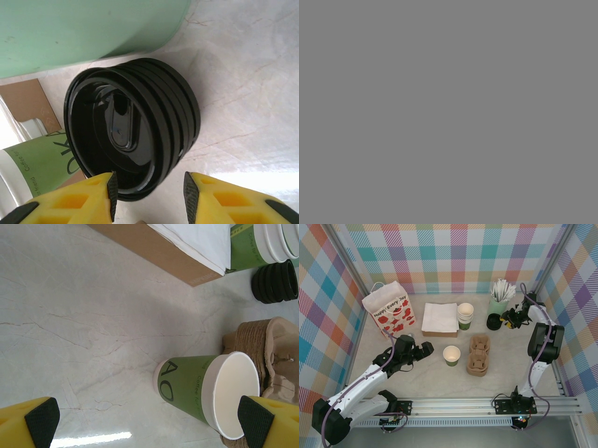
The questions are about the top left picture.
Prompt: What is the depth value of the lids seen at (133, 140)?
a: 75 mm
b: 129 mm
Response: b

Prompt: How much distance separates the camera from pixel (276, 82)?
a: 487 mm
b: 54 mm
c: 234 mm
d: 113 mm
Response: d

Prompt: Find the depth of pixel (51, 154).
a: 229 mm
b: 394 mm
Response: a

